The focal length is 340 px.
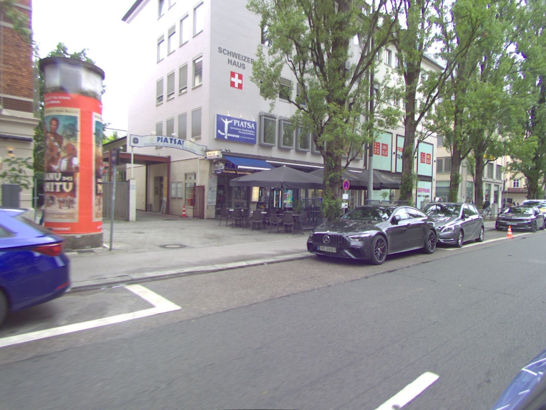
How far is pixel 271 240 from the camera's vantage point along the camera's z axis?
11650mm

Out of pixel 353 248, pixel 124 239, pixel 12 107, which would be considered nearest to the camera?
pixel 353 248

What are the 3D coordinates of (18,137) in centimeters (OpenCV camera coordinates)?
(-1014, -259, 1312)

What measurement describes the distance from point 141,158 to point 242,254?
50.8ft

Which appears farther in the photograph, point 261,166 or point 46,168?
point 261,166

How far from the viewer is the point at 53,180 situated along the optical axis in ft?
27.6

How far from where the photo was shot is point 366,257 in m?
7.93

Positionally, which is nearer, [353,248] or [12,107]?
[353,248]

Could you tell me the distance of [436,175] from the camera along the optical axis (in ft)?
158

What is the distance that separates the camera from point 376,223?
850 cm

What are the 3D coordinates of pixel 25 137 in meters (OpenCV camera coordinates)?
(-9.96, -2.59, 13.23)

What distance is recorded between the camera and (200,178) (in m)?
19.9

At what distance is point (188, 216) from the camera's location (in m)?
20.3

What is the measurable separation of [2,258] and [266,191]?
1946 centimetres

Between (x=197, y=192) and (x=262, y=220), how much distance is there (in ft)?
22.2

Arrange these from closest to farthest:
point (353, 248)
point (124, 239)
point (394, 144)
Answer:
point (353, 248)
point (124, 239)
point (394, 144)

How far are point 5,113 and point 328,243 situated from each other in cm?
1352

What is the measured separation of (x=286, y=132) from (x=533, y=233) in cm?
1504

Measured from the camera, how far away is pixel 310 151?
82.2 ft

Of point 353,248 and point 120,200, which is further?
point 120,200

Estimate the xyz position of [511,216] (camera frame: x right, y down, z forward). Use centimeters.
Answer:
(1326, 60, 1941)

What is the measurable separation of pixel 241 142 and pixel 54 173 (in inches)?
522

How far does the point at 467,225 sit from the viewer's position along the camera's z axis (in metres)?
12.2
